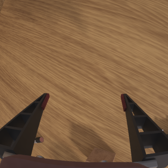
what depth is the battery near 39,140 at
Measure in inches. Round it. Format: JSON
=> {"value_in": 11}
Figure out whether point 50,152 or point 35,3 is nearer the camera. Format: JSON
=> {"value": "point 35,3"}
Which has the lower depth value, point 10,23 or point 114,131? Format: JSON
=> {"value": "point 114,131"}
